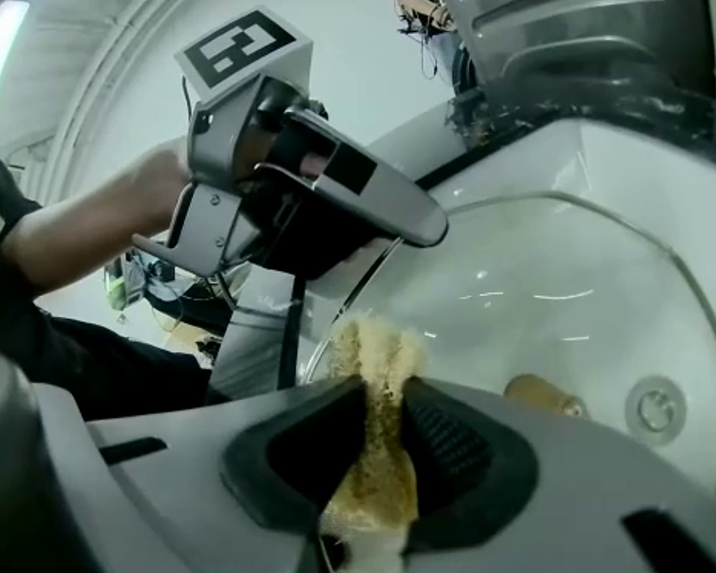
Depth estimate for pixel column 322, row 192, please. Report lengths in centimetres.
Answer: ~12 cm
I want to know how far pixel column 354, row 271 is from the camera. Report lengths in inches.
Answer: ~9 in
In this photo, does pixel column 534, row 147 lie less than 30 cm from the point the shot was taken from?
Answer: yes
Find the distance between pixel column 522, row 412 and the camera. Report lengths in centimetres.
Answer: ~6 cm
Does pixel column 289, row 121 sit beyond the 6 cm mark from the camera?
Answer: yes
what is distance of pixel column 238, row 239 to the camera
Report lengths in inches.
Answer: ~5 in
